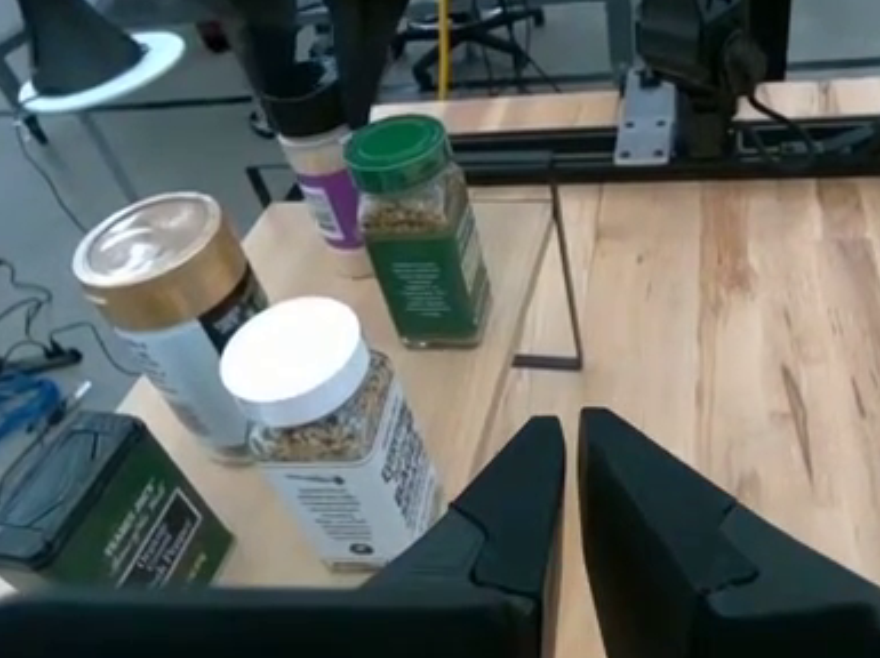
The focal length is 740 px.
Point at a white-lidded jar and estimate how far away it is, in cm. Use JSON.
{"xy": [312, 384], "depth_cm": 21.6}
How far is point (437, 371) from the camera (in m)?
0.360
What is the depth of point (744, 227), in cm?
63.0
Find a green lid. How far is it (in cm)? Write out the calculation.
Location: (398, 154)
Endpoints: (350, 167), (447, 139)
Size in the image = sqrt((447 - 350)**2 + (167 - 139)**2) = 101 px
Real size ~ 4.1 cm
Depth = focal length * real size / size in the image = 740 * 4.1 / 101 = 30.0 cm
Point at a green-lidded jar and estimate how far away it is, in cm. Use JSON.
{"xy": [419, 227], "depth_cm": 31.8}
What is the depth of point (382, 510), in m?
0.253
